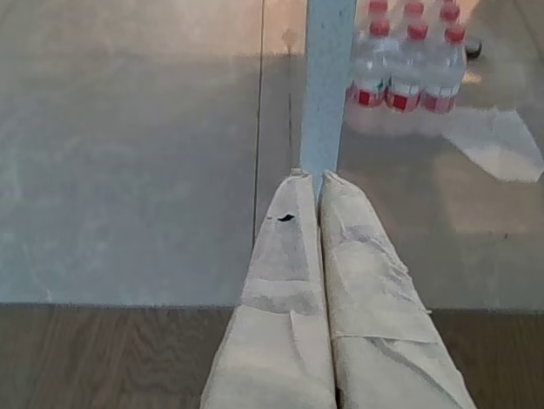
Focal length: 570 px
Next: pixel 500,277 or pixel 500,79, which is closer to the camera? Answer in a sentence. Comparing pixel 500,277 with pixel 500,79, the nearer to the camera is pixel 500,277.
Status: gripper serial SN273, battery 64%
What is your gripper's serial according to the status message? It's SN273.
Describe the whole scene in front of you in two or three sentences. My two gripper fingers, wrapped in cream-coloured material, point forward over a smooth grey surface, with a dark wood-like surface along the bottom. A pale blue-white bar runs up from the fingertips to the top of the view. At the upper right is a group of clear bottles with red caps, with a white, sheet-like item near them.
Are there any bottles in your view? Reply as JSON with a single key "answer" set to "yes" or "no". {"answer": "yes"}
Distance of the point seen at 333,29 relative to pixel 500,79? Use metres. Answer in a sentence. Between pixel 500,79 and the point seen at 333,29, the distance is 0.827m.
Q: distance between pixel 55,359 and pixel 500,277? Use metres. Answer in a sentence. A straight line from pixel 55,359 to pixel 500,277 would be 0.679m long.
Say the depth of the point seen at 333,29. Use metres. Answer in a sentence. The range from the camera to the point seen at 333,29 is 0.495m.
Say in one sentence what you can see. I see my wrapped gripper fingers at the end of a pale bar, over a grey surface with red-capped clear bottles at the upper right.
